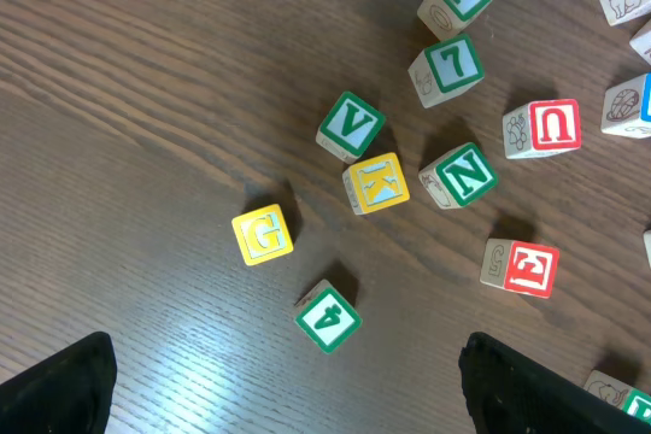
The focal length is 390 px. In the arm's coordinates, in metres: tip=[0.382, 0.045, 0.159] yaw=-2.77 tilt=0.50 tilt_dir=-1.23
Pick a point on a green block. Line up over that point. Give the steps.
Green block: pixel (647, 408)
Going straight down, the gripper lands at: (278, 279)
Offset right in the picture ≈ 0.219 m
Offset up in the picture ≈ -0.070 m
Picture right, in the arm's axes = (cos(yaw), sin(yaw)) = (cos(-2.77), sin(-2.77)) = (-0.932, -0.363)
Picture up, in the arm's axes = (-sin(yaw), cos(yaw)) = (0.363, -0.932)
Move = offset right * picture right + offset up * picture up = 0.219 * (-0.932, -0.363) + (-0.070) * (0.363, -0.932) = (-0.230, -0.014) m
Target = tip + move = (0.382, 0.045) + (-0.230, -0.014) = (0.152, 0.031) m
Length of the move = sqrt((-0.230)^2 + (-0.014)^2) = 0.230 m
Lined up before the move (within 0.02 m)? 0.230 >= 0.02, so no
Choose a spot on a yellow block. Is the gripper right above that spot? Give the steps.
Yellow block: pixel (262, 233)
Going straight down, the gripper lands at: (278, 279)
Offset right in the picture ≈ -0.011 m
Offset up in the picture ≈ 0.030 m
Picture right, in the arm's axes = (cos(yaw), sin(yaw)) = (cos(-2.77), sin(-2.77)) = (-0.932, -0.363)
Picture up, in the arm's axes = (-sin(yaw), cos(yaw)) = (0.363, -0.932)
Move = offset right * picture right + offset up * picture up = -0.011 * (-0.932, -0.363) + 0.030 * (0.363, -0.932) = (0.021, -0.024) m
Target = tip + move = (0.382, 0.045) + (0.021, -0.024) = (0.403, 0.021) m
Length of the move = sqrt(0.021^2 + (-0.024)^2) = 0.032 m
Lined up (within 0.02 m)? 0.032 >= 0.02, so no
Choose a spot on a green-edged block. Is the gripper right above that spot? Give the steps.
Green-edged block: pixel (328, 320)
Going straight down, the gripper lands at: (278, 279)
Offset right in the picture ≈ 0.029 m
Offset up in the picture ≈ -0.021 m
Picture right, in the arm's axes = (cos(yaw), sin(yaw)) = (cos(-2.77), sin(-2.77)) = (-0.932, -0.363)
Picture up, in the arm's axes = (-sin(yaw), cos(yaw)) = (0.363, -0.932)
Move = offset right * picture right + offset up * picture up = 0.029 * (-0.932, -0.363) + (-0.021) * (0.363, -0.932) = (-0.035, 0.009) m
Target = tip + move = (0.382, 0.045) + (-0.035, 0.009) = (0.347, 0.054) m
Length of the move = sqrt((-0.035)^2 + 0.009^2) = 0.036 m
Lined up (within 0.02 m)? 0.036 >= 0.02, so no
